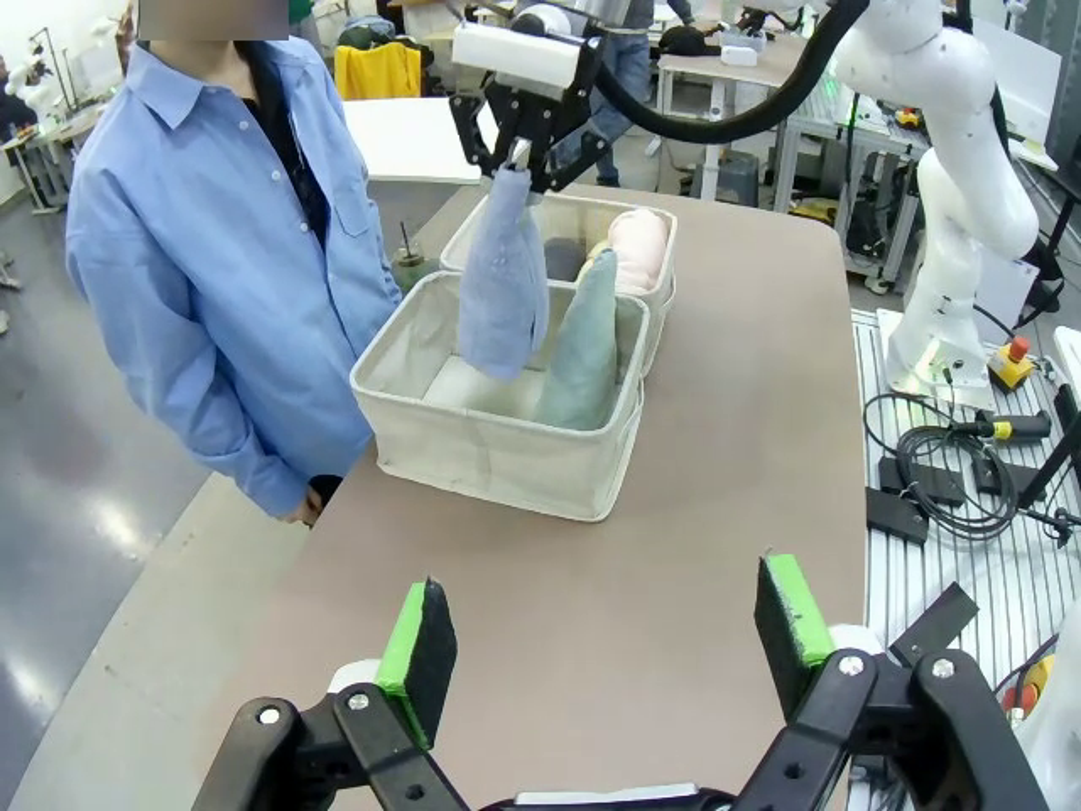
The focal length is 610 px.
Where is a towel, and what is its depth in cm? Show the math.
Pixel: (504, 279)
Opposite edges: (463, 273), (544, 273)
Apparent size = 544 - 463 = 81 px
Actual size ≈ 6.8 cm
Distance from the camera = focal length · actual size / apparent size = 610 · 6.8 / 81 = 51.2 cm
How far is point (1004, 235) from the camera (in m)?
0.675
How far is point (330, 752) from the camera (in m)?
0.088
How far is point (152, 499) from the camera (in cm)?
178.0
